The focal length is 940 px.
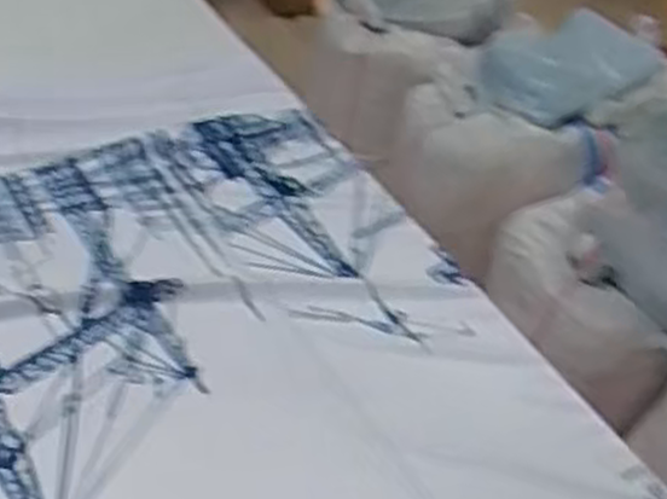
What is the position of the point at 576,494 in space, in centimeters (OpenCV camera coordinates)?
(18.6, 18.7, 75.6)

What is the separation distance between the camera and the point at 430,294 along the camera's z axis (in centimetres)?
90.7

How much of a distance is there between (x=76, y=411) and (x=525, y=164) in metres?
0.860

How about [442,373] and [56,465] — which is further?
[442,373]

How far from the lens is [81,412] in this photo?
0.752 m

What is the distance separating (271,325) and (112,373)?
145mm

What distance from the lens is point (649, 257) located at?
1270 millimetres

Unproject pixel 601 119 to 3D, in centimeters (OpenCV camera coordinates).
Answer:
(41.4, -20.3, 148.7)

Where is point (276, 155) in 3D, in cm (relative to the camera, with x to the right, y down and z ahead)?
(-6.2, -10.2, 102.0)

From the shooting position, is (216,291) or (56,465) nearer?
(56,465)

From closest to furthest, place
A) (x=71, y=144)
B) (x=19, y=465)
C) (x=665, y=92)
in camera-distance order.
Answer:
(x=19, y=465), (x=71, y=144), (x=665, y=92)

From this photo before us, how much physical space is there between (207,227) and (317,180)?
5.52 inches

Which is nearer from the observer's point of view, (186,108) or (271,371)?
(271,371)

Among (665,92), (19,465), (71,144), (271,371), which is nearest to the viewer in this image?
(19,465)

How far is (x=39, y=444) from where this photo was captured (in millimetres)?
725

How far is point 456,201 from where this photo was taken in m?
1.468

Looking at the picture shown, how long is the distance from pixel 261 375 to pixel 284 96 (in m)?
0.406

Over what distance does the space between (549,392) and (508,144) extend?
65.9 centimetres

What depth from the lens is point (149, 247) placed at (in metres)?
0.889

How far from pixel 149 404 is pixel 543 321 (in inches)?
29.13

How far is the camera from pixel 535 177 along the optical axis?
4.653ft

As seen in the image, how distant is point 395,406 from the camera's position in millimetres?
778

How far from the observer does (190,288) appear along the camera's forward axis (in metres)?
0.852
